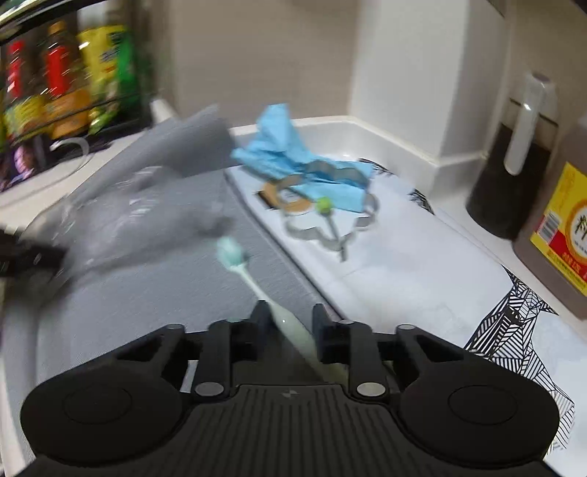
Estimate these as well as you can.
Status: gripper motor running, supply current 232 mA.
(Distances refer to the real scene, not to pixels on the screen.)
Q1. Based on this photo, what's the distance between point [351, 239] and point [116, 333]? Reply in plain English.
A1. I'd say 7.6 inches.

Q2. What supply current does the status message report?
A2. The status message reports a supply current of 232 mA.

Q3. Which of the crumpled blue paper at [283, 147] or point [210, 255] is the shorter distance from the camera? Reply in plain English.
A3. Point [210, 255] is in front.

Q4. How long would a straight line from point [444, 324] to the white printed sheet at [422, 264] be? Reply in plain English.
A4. Roughly 2.2 inches.

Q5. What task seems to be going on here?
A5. Moving or sorting small items on a countertop.

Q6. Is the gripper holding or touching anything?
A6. A slim pale green object with a rounded tip extends from between the gripper's jaws, so it seems to be holding that.

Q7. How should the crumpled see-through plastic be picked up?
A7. Pinch a raised fold gently and lift slowly, since thin plastic can slip or tear.

